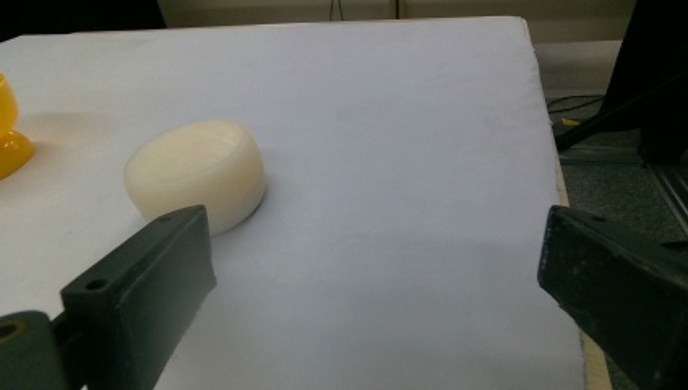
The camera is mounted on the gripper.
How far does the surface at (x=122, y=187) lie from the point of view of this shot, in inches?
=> The surface at (x=122, y=187) sits about 8.7 in away.
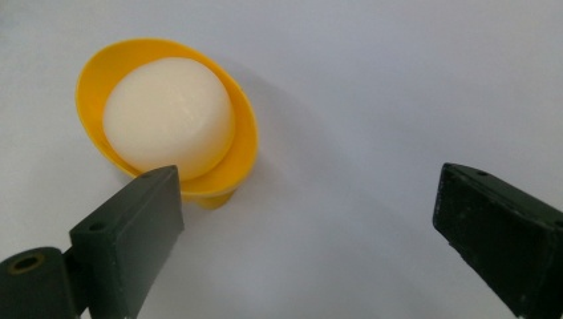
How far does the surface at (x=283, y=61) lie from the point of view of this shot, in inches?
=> The surface at (x=283, y=61) sits about 9.1 in away.
